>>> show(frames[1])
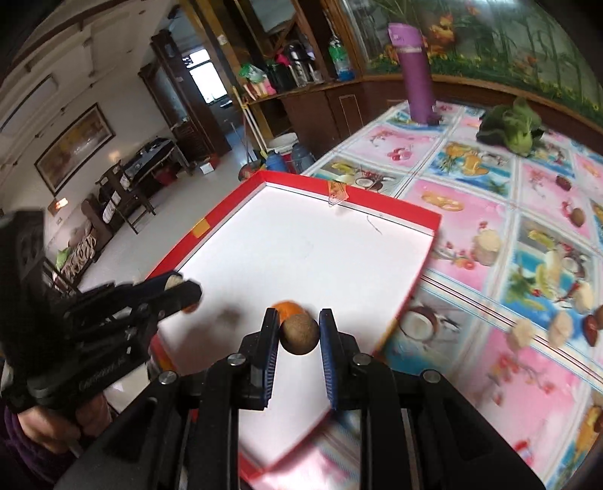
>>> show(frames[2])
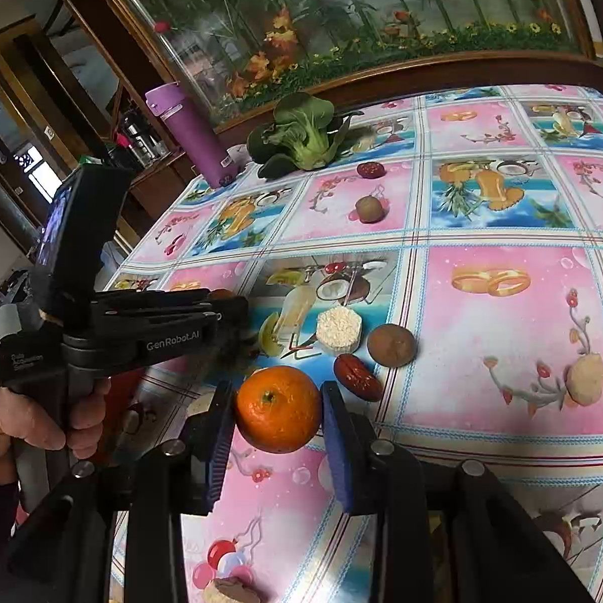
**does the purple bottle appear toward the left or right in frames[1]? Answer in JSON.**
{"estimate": "right"}

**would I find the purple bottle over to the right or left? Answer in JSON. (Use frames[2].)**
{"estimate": "left"}

